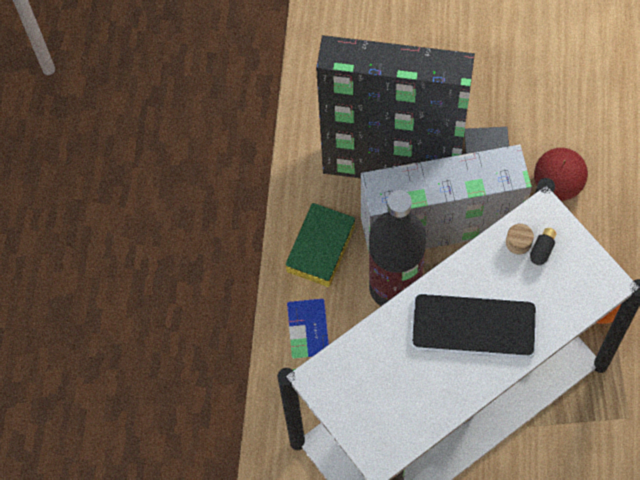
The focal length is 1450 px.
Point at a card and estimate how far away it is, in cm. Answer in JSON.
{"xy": [307, 327], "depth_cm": 207.8}
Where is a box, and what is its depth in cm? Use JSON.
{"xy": [389, 104], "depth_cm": 193.4}
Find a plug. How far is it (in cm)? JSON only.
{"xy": [543, 247], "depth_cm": 175.4}
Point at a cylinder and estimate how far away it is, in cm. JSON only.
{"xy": [519, 239], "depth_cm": 175.8}
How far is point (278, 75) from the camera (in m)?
3.216
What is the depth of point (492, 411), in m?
2.011
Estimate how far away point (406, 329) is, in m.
1.743
